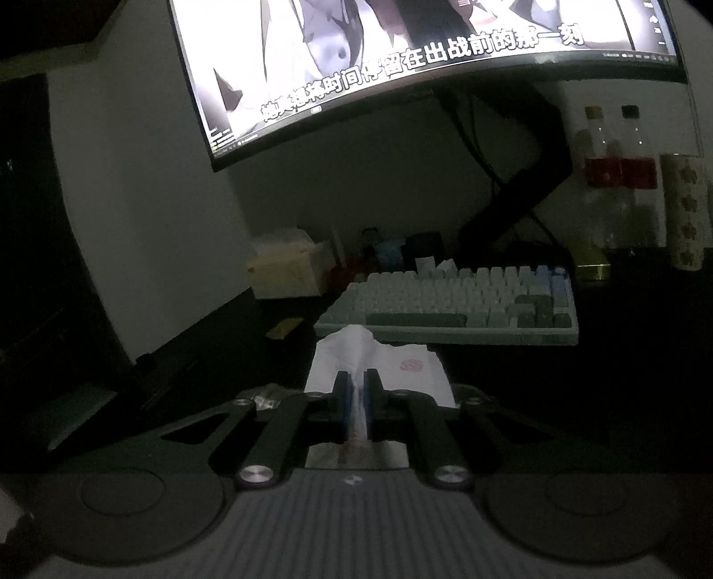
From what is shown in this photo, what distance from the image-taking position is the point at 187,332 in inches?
22.03

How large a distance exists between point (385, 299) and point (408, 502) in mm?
382

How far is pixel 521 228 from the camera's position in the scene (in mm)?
513

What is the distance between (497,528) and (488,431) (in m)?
0.03

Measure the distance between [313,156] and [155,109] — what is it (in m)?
0.54

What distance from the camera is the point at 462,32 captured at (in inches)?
9.15

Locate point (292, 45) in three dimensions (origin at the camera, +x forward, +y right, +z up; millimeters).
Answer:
(305, -68, 296)

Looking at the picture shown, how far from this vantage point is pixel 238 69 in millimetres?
344

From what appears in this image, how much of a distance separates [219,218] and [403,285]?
1.860ft

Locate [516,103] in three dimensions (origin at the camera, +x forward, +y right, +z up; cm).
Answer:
(42.0, 26.5, 31.1)

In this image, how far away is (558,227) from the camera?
48.0 cm

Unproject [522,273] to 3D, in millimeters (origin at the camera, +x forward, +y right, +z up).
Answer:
(378, 213, 29)

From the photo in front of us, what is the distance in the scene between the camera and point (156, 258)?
93.9 cm

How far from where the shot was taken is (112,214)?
34.44 inches

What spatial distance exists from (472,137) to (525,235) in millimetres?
192

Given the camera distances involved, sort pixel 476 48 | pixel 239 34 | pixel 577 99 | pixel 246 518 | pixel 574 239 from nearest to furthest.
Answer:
pixel 246 518 < pixel 476 48 < pixel 239 34 < pixel 577 99 < pixel 574 239

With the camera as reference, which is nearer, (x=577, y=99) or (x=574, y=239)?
(x=577, y=99)

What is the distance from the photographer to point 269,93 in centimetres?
34.6

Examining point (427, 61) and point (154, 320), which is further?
point (154, 320)

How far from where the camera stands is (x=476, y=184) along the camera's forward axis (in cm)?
52.5

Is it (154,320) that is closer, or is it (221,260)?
(221,260)

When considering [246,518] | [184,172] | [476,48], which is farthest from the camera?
[184,172]
